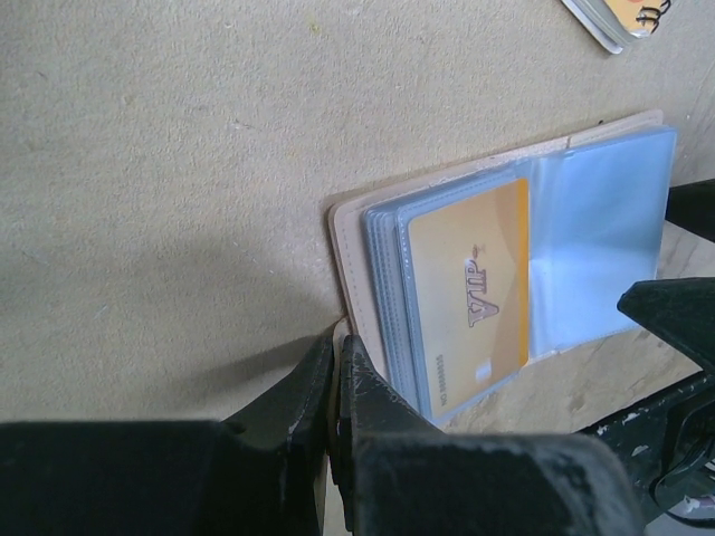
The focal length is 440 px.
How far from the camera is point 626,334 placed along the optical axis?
24.7 centimetres

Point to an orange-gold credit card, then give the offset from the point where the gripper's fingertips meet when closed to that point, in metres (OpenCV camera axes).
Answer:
(475, 290), offset (0.050, -0.018, 0.013)

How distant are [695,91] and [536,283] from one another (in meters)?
0.122

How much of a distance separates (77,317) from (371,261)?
0.281 feet

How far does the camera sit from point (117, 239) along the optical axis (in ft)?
0.374

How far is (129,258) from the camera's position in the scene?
11.7 cm

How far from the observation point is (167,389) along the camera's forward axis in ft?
0.440

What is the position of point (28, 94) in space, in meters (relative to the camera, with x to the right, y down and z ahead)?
(-0.075, -0.040, 0.096)

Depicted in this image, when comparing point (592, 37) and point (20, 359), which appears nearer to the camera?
point (20, 359)

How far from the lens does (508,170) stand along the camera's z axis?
15.8 cm

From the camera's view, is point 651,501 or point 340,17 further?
point 651,501

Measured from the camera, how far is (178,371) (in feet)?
0.439

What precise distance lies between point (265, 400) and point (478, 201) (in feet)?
0.330

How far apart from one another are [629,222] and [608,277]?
2.6 cm

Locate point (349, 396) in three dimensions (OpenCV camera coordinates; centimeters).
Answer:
(-0.3, 2.6, 9.2)

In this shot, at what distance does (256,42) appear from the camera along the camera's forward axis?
4.45 inches

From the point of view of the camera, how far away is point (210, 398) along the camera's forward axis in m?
0.142

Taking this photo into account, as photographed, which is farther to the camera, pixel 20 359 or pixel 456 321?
pixel 456 321
